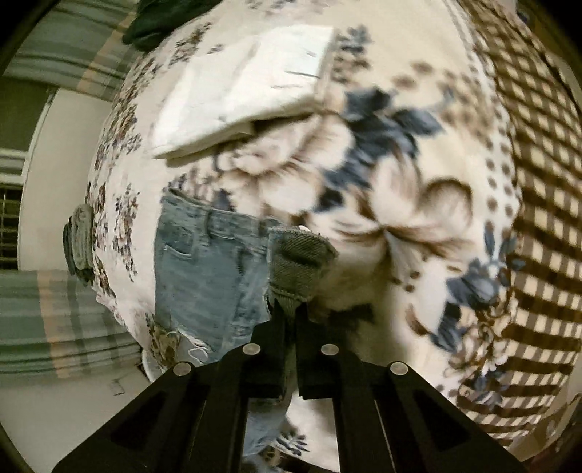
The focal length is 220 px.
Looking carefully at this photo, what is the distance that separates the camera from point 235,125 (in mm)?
243

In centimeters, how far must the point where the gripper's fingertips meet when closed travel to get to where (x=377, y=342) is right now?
11.0

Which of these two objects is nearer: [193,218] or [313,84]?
[313,84]

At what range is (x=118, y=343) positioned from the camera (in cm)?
120.4

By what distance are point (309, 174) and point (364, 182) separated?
0.059m

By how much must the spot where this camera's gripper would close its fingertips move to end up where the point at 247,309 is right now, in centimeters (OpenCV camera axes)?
(-5.0, 3.9, 13.1)

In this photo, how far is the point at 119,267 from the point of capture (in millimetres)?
521

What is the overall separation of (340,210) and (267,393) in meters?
0.172

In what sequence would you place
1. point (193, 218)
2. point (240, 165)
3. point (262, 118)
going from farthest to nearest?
point (193, 218)
point (240, 165)
point (262, 118)

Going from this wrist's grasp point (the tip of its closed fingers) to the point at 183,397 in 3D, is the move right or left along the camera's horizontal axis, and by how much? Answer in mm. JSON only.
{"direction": "left", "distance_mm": 32}

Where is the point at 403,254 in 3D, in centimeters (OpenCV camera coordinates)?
(9.8, 0.7, 17.4)

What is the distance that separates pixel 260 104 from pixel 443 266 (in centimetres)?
25.2

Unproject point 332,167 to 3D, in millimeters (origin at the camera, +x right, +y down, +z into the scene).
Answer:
(43, -78, 208)

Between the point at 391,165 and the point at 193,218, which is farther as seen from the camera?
the point at 193,218

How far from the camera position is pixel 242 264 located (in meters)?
0.265

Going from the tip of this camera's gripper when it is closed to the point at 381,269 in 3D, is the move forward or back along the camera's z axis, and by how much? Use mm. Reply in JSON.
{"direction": "forward", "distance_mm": 54}

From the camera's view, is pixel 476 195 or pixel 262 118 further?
pixel 262 118

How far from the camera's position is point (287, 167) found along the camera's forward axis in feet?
0.772

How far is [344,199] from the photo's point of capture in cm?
20.2

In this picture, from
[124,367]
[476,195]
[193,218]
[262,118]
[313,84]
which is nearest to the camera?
[476,195]

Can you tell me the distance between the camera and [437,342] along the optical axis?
0.504ft

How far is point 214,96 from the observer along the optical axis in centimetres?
25.8

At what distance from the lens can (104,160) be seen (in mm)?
700

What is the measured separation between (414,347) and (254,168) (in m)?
0.262

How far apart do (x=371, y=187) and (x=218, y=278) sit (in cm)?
22.1

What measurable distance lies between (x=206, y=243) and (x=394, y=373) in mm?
288

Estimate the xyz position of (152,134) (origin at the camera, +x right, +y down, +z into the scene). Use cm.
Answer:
(-25.5, -21.1, 32.5)
